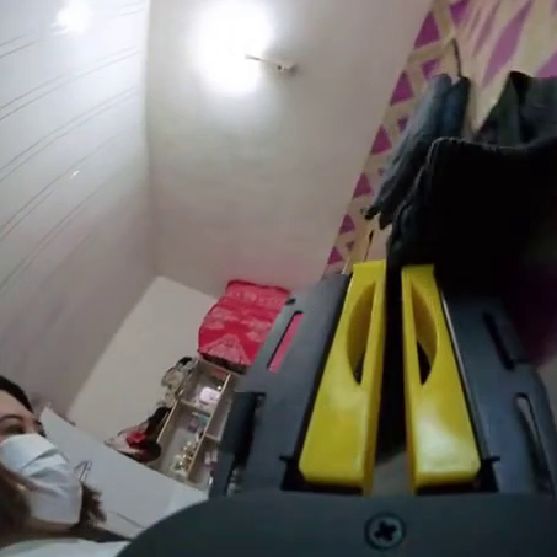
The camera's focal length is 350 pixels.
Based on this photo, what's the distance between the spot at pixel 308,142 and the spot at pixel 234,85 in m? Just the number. 0.72
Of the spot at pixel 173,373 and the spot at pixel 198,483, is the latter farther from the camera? nope
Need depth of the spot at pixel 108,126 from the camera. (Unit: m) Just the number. 2.68
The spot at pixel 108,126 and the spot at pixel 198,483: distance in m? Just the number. 3.09
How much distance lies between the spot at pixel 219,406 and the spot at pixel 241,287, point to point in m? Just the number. 1.29
